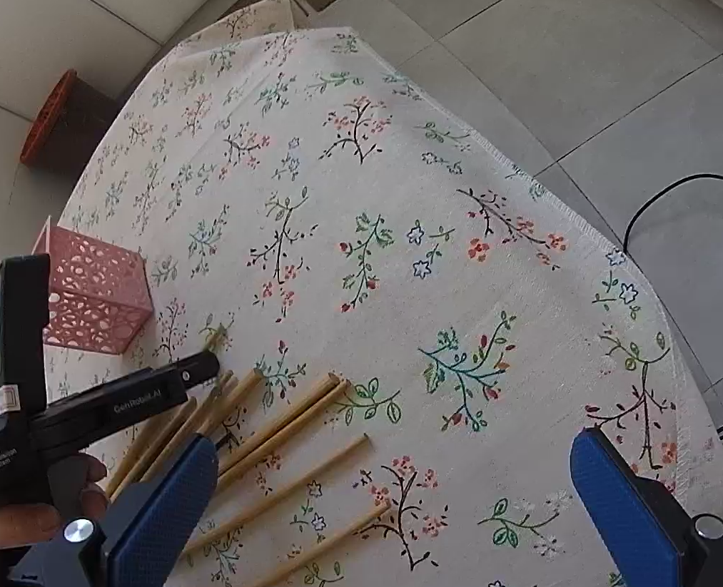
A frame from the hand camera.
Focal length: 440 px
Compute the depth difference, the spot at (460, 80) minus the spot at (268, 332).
11.4 in
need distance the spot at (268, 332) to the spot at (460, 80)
18.5 in
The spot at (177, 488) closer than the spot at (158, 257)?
yes
